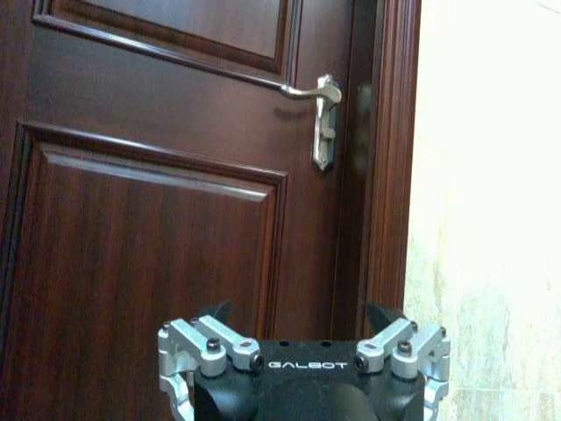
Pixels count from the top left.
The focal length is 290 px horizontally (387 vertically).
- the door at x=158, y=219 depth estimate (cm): 49.7
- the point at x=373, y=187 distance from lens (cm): 47.9
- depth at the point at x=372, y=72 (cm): 51.3
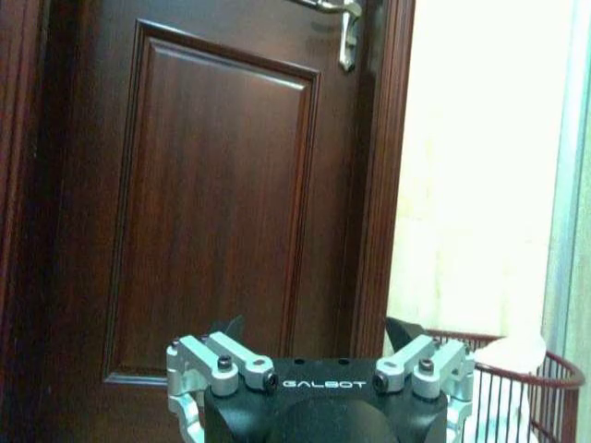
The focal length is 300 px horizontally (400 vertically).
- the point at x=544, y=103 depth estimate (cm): 78.9
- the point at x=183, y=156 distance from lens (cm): 70.6
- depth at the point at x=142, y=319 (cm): 69.1
